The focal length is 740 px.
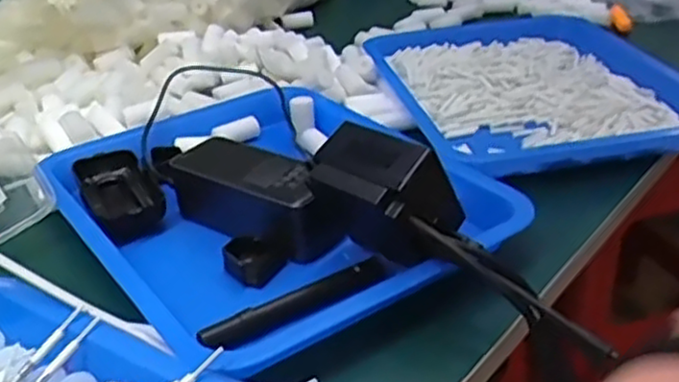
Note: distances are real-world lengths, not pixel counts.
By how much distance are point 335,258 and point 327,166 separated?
87 mm

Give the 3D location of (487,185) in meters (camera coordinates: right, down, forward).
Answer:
(0.106, -0.004, 0.536)

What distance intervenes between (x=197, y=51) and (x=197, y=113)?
0.481 feet

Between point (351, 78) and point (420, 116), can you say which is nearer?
point (420, 116)

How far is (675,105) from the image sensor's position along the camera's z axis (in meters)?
0.691

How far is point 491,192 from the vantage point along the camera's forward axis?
1.735 ft

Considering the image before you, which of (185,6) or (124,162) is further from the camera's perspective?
(185,6)

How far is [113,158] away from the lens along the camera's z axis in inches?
24.73

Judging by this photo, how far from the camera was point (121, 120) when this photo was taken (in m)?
0.691

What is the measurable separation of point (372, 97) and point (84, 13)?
1.100 ft

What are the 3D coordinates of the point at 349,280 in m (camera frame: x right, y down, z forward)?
(0.006, 0.059, 0.485)

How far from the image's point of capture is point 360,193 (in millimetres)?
439

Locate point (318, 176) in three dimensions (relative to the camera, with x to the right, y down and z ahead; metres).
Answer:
(-0.013, -0.009, 0.458)

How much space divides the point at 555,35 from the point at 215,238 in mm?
519

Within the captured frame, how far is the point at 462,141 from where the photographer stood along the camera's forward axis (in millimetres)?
660

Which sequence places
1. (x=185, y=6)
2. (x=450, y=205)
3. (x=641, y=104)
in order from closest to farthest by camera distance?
(x=450, y=205) → (x=641, y=104) → (x=185, y=6)

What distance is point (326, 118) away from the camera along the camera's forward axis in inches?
26.14

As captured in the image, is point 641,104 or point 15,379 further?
point 641,104

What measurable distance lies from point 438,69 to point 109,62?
352 mm

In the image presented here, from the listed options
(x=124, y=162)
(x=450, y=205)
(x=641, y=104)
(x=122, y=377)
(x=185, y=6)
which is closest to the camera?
(x=122, y=377)

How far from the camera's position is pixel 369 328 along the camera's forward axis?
48.7 centimetres

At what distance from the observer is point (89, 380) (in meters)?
0.403

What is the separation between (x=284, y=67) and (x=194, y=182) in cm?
28.9
